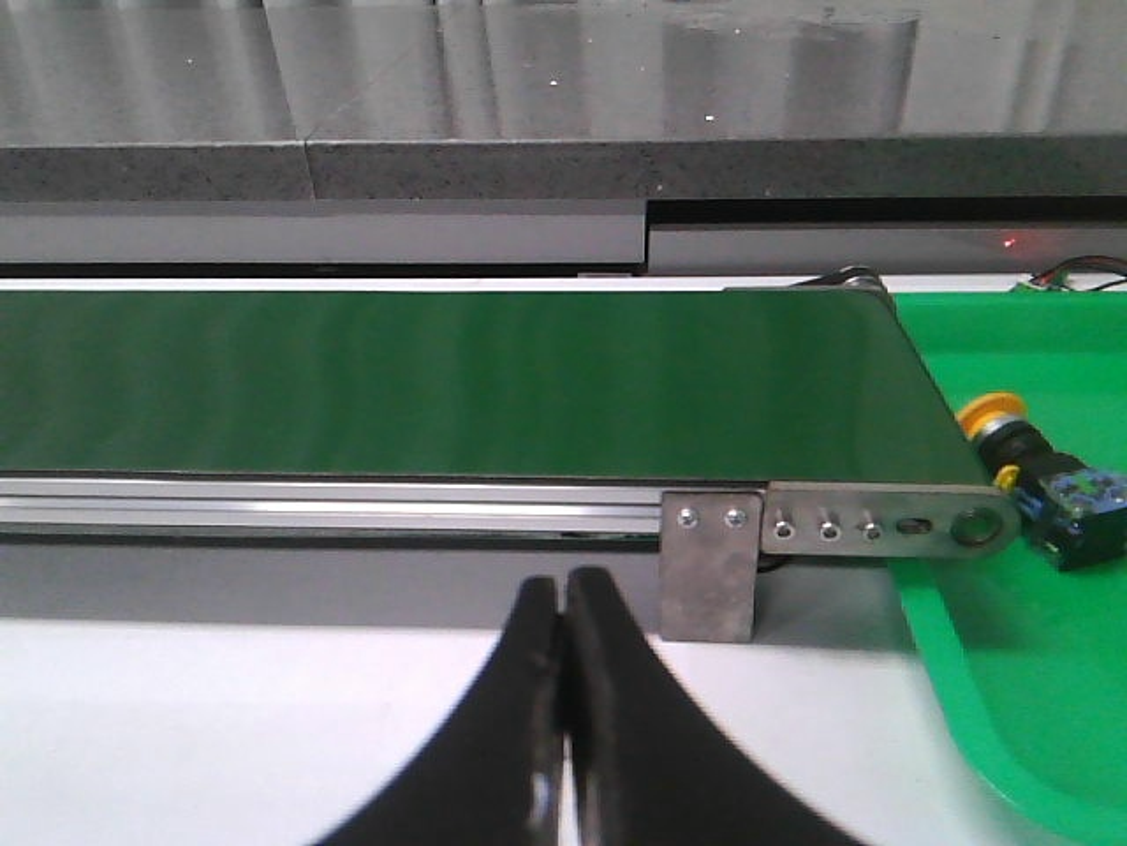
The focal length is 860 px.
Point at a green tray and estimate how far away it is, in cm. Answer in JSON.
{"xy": [1031, 707], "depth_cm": 29.1}
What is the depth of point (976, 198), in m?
0.574
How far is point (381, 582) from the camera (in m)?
0.355
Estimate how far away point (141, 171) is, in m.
0.577
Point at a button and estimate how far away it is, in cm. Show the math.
Location: (1039, 478)
Opposite edges: (1009, 393), (1108, 563)
Apparent span = √((1108 − 1009)² + (563 − 393)²) = 197 px
Actual span ≈ 8.2 cm
Depth = focal length × actual span / apparent span = 860 × 8.2 / 197 = 35.8 cm
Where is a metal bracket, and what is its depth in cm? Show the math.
Location: (714, 564)
Opposite edges: (658, 564), (757, 568)
Apparent span = √((757 − 658)² + (568 − 564)²) = 99 px
Actual span ≈ 3.4 cm
Depth = focal length × actual span / apparent span = 860 × 3.4 / 99 = 29.5 cm
